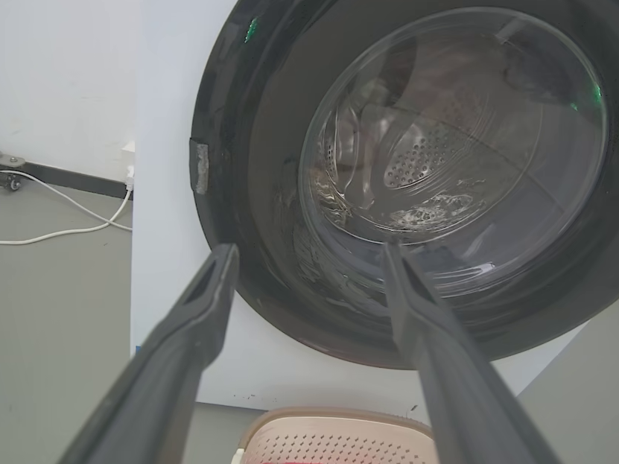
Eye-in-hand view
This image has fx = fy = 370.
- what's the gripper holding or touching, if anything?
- it doesn't look like it's holding anything, there's nothing between the fingers.
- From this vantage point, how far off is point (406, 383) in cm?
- That's 57.4 centimeters.
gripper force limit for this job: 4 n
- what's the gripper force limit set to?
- 4 n
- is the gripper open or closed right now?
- it's open
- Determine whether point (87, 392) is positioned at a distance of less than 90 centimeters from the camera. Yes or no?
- Yes.
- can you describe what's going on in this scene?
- a two-fingered gripper is in front of a white front-loading washing machine with a round, dark-rimmed glass door. a pale pink basket with small holes sits at the bottom of the view, and a white cable runs across the grey floor on the left. the metal drum is visible through the glass.
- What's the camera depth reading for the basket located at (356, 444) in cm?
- 53.5 centimeters, roughly.
